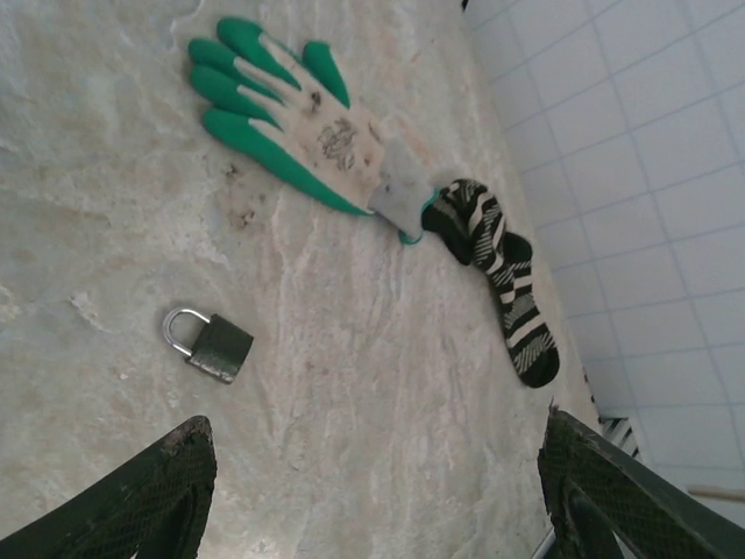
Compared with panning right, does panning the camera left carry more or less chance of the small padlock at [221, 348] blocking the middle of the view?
more

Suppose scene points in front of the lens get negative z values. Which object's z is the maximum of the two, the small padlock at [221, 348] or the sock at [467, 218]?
the small padlock

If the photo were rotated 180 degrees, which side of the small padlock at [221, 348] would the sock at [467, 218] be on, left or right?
left

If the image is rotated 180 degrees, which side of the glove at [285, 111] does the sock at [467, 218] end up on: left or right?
left

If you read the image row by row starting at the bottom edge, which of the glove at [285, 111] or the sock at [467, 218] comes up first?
the sock

